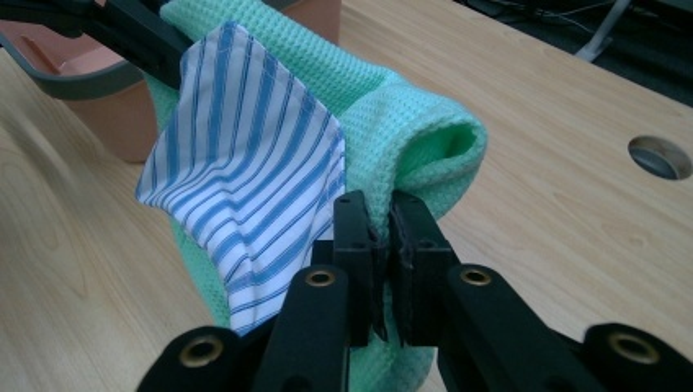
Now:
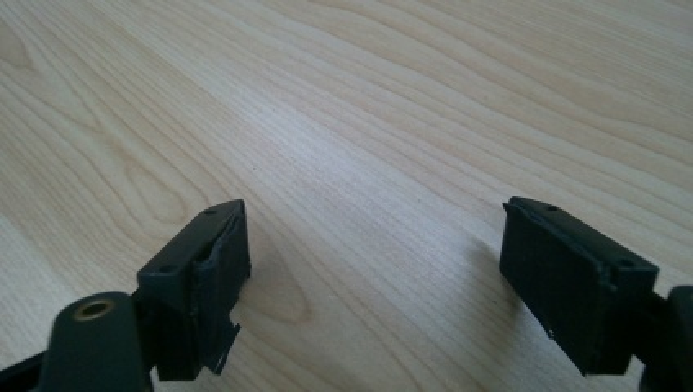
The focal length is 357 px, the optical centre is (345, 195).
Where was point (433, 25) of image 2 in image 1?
out of view
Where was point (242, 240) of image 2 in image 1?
on the gripper
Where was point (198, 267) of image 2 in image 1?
on the gripper
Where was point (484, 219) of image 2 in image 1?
out of view
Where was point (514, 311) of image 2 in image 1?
out of view
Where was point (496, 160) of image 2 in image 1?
out of view
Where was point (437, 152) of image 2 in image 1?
out of view
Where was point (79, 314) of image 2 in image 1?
on the gripper
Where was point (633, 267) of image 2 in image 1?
on the gripper
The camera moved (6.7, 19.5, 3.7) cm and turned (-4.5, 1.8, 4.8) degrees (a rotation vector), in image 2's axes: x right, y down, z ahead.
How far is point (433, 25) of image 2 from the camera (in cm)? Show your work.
Match in image 1: out of view, so can't triangulate
Depth by eye ≈ 15.8 cm
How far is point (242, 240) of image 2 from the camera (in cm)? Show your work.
Match in image 1: it moves with the camera, so can't triangulate
Depth by eye ≈ 8.8 cm
